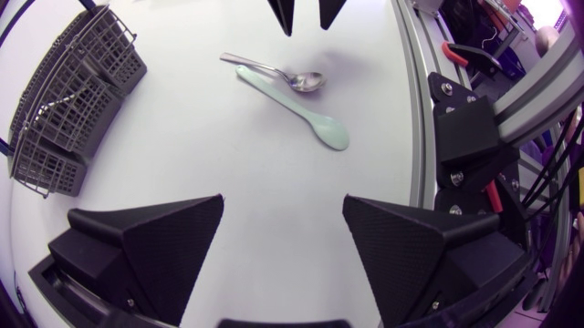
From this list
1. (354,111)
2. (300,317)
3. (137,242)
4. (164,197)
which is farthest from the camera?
(354,111)

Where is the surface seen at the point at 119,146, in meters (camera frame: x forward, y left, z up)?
(0.187, 0.191, 0.003)

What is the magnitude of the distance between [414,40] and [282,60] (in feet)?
0.558

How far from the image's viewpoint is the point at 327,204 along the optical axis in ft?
0.538

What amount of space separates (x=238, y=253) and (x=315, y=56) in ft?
0.708

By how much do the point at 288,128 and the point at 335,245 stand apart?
0.364ft

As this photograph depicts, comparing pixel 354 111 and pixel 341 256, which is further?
pixel 354 111

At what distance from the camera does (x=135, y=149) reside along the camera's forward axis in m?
0.185

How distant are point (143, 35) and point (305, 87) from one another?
0.998 ft

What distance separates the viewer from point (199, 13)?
265 mm

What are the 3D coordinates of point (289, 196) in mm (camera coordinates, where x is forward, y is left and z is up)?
(167, -5, -39)

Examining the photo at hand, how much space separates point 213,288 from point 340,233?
118 millimetres

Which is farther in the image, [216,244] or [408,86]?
[408,86]

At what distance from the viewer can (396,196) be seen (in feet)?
0.537

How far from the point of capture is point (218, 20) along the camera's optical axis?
25.3cm

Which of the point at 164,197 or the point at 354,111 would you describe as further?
the point at 354,111

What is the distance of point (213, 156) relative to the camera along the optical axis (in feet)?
0.592

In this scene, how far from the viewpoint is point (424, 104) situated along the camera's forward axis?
16.7cm

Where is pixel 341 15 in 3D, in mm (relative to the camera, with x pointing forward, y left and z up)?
(252, -87, 199)

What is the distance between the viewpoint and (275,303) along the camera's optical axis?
0.444 feet

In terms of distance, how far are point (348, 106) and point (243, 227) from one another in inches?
5.87

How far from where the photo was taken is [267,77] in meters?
0.209

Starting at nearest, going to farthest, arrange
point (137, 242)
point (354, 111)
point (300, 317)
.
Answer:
point (137, 242) < point (300, 317) < point (354, 111)
